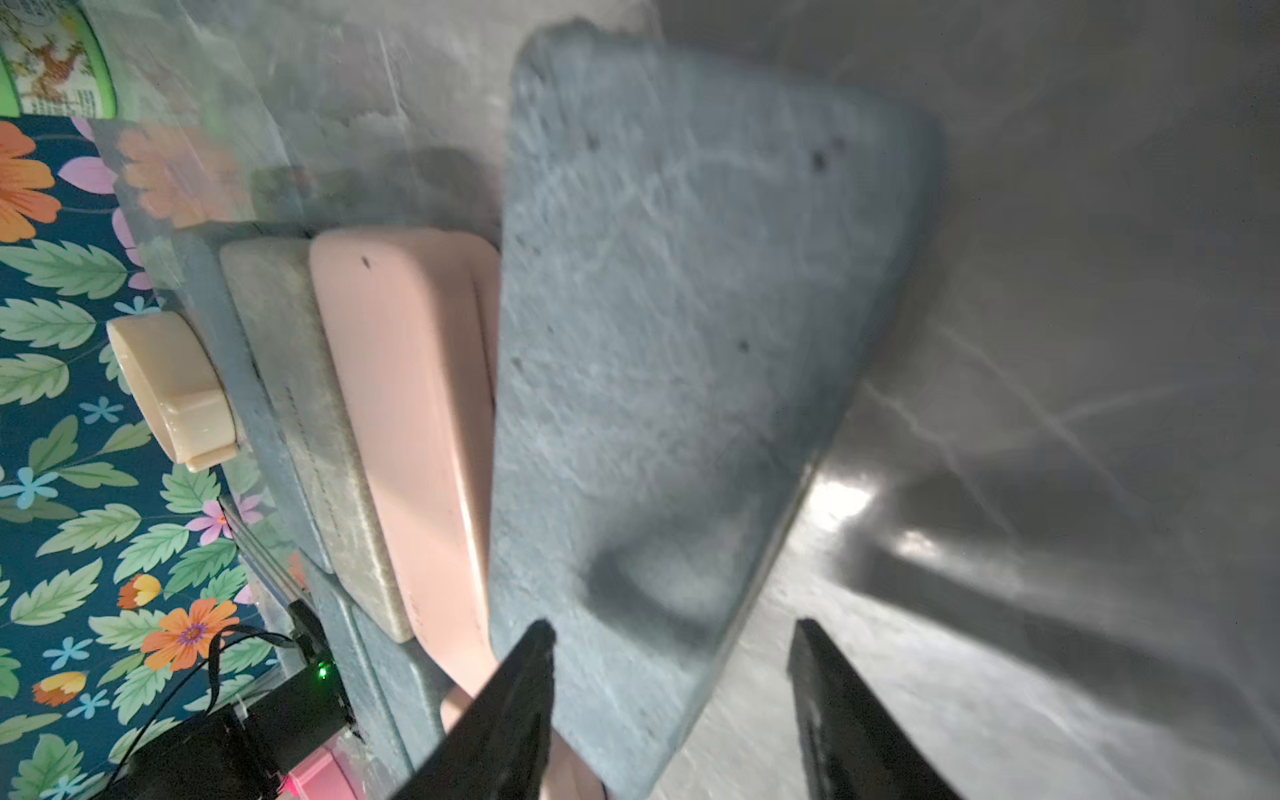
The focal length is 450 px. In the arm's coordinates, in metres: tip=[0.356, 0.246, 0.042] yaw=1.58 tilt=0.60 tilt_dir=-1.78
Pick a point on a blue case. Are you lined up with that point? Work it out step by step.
Blue case: pixel (691, 311)
Where the gripper would land, going straight down: (656, 647)
Error right in the image ≈ 0.008 m
Error up in the image ≈ 0.068 m
Image right, in the arm's axes = (cos(yaw), sin(yaw)) = (cos(1.58), sin(1.58)) = (-0.009, 1.000)
Image up, in the arm's axes = (-sin(yaw), cos(yaw)) = (-1.000, -0.009)
Move = error right × image right + error up × image up = 0.008 × (-0.009, 1.000) + 0.068 × (-1.000, -0.009) = (-0.068, 0.007) m
New position = tip + move = (0.356, 0.246) + (-0.068, 0.007) = (0.288, 0.253) m
Length of the move = √((-0.068)² + 0.007²) = 0.068 m
Lined up (within 0.02 m)? 0.068 ≥ 0.02, so no
